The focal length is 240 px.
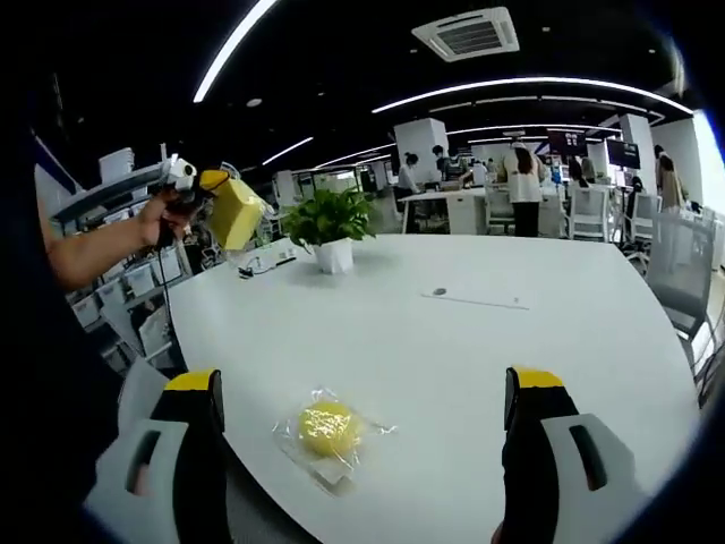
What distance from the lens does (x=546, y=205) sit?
2.159 meters

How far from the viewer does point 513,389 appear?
3.06 inches

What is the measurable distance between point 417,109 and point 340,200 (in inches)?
193.30

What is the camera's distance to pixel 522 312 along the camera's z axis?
0.456 metres

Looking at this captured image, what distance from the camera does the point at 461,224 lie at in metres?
3.061

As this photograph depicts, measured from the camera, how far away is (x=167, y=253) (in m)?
1.644

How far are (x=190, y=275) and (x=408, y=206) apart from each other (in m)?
3.306

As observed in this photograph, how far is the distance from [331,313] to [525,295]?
525mm

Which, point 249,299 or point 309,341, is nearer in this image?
point 309,341

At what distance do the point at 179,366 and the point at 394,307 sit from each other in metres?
1.228

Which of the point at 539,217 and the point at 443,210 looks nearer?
the point at 539,217

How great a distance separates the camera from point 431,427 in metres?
0.266

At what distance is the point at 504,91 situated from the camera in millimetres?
2943

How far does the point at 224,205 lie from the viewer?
295 millimetres

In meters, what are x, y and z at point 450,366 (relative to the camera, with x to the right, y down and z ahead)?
(0.150, 0.171, 0.372)

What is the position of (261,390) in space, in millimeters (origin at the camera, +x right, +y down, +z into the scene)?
(-197, 233, 383)

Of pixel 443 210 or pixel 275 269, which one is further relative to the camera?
pixel 443 210

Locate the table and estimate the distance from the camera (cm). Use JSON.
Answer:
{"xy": [476, 351], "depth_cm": 38.9}
